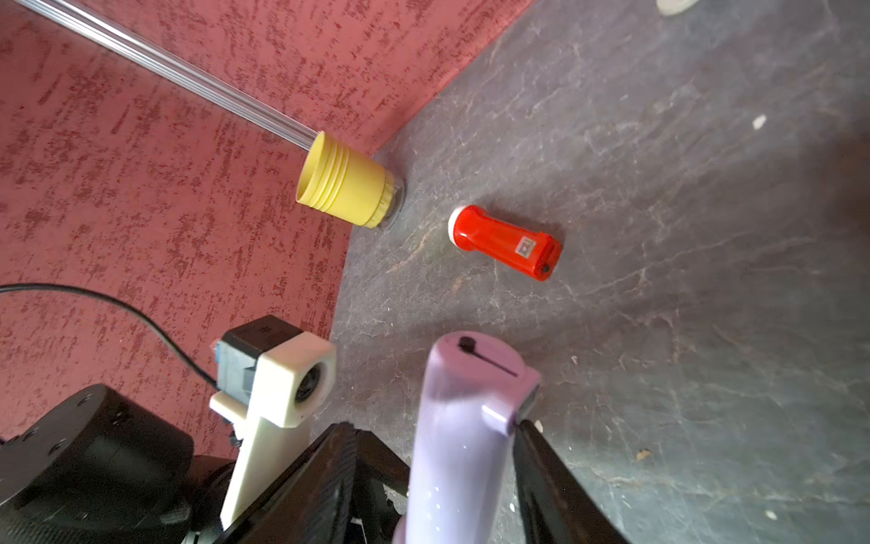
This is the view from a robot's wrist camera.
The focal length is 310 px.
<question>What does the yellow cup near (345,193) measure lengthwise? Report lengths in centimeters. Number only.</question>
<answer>17.1</answer>
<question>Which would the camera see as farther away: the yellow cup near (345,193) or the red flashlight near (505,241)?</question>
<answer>yellow cup</answer>
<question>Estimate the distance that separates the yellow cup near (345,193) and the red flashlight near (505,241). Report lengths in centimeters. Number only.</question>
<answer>29.7</answer>
